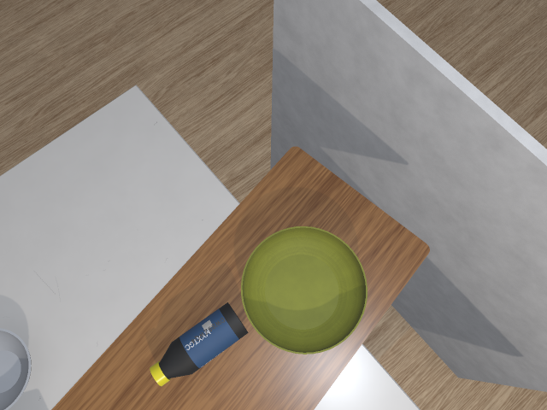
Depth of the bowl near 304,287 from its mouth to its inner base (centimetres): 4.2
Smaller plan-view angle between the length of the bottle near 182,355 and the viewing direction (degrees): 52
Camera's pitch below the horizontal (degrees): 72
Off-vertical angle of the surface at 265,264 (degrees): 57
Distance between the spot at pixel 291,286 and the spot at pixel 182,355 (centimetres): 18.3
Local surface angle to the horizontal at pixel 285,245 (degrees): 38
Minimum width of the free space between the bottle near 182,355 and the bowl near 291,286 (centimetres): 1.0
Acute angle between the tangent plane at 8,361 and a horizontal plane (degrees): 0
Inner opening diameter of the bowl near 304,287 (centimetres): 17.4
